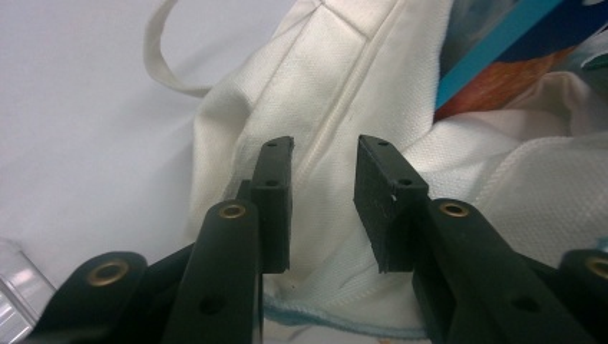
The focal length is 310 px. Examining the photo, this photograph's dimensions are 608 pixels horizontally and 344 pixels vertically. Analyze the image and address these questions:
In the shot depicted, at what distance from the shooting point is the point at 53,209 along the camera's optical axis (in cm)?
17.1

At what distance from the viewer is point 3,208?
169 mm

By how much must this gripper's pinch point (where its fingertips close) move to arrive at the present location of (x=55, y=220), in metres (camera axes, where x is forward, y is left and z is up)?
(0.061, 0.141, -0.031)

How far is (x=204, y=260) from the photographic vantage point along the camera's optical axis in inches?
2.39

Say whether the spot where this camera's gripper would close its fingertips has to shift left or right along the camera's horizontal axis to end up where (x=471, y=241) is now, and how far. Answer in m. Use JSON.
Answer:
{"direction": "right", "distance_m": 0.030}

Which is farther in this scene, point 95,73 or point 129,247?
point 95,73

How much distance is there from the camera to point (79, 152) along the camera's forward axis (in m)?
0.19

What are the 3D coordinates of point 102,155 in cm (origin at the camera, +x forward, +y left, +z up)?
(18.9, 12.3, 1.0)

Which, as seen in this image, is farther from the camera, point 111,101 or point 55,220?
point 111,101

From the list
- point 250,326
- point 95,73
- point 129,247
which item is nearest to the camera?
point 250,326

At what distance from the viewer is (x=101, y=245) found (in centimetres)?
16.5

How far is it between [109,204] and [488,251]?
18.7 cm

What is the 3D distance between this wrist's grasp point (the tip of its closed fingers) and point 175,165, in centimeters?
11.8

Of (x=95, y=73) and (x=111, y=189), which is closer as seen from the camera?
(x=111, y=189)

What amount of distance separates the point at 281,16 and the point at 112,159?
172 mm

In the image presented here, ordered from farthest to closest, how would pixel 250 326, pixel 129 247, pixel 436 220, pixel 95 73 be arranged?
pixel 95 73 > pixel 129 247 > pixel 436 220 > pixel 250 326

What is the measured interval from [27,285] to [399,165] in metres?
0.19

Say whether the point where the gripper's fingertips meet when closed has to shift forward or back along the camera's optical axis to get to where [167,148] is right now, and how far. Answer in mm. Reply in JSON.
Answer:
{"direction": "forward", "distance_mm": 88}

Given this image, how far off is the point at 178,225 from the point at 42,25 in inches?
7.73

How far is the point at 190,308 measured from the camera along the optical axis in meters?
0.05

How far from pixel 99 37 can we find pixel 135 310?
247 mm

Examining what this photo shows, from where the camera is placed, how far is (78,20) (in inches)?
9.31

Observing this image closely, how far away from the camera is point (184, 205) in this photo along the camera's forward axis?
0.18 metres

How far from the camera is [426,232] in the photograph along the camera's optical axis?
74 mm

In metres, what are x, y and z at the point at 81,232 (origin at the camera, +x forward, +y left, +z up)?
(0.167, 0.121, -0.033)

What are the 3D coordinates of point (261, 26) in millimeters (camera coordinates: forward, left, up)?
(252, 34, 119)
